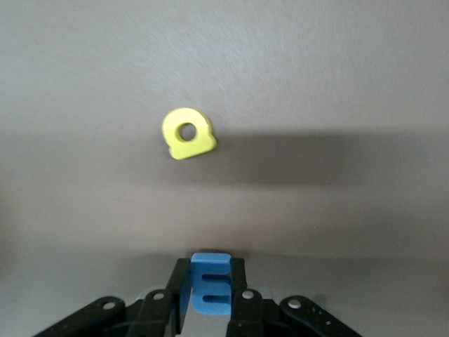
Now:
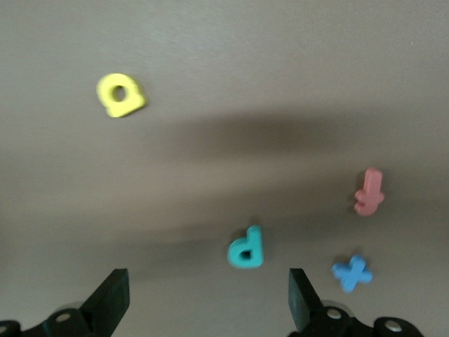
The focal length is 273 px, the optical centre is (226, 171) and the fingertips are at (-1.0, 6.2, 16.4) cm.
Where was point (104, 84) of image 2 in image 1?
[171, 120]
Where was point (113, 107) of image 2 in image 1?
[179, 148]
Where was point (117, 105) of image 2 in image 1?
[184, 145]
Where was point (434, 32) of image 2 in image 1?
out of view
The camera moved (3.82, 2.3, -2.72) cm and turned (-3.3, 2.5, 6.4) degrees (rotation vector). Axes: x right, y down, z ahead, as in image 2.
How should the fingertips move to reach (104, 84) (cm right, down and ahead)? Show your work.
In image 1: (171, 120)
Lens distortion: small
With the camera's turn undone = (171, 120) rotated by (3.3, -2.5, -6.4) degrees = (151, 110)
Parallax in x = 151 - 104 = 47 px
Pixels from centre = 151 - 226 = -75 px
Depth = (focal length · move right - pixels from centre · move ahead) / parallax = (273 · 3.82 - (-75) · (-2.72)) / 47 = (1042.86 - 204) / 47 = 838.86 / 47 = 17.8 cm
Right of the camera = (x - centre x) · depth / focal length = (104 - 226) · 17.8 / 273 = -8.0 cm
Down from the camera = (y - centre y) · depth / focal length = (84 - 171) · 17.8 / 273 = -5.7 cm
From the fingertips = (right, down, depth) - fingertips = (-8.0, -5.7, 17.8) - (-1.0, 6.2, 16.4) = (-7.0, -11.9, 1.4) cm
Would the fingertips close on that exact spot? no
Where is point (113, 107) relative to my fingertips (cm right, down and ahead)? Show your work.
In image 1: (179, 148)
Lens distortion: small
With the camera's turn undone = (179, 148) rotated by (3.3, -2.5, -6.4) degrees = (163, 138)
Parallax in x = 163 - 113 = 50 px
Pixels from centre = 163 - 226 = -63 px
Depth = (focal length · move right - pixels from centre · move ahead) / parallax = (273 · 3.82 - (-63) · (-2.72)) / 50 = (1042.86 - 171.36) / 50 = 871.5 / 50 = 17.4 cm
Right of the camera = (x - centre x) · depth / focal length = (113 - 226) · 17.4 / 273 = -7.2 cm
Down from the camera = (y - centre y) · depth / focal length = (107 - 171) · 17.4 / 273 = -4.1 cm
From the fingertips = (right, down, depth) - fingertips = (-7.2, -4.1, 17.4) - (-1.0, 6.2, 16.4) = (-6.2, -10.3, 1.0) cm
Would the fingertips close on that exact spot? no
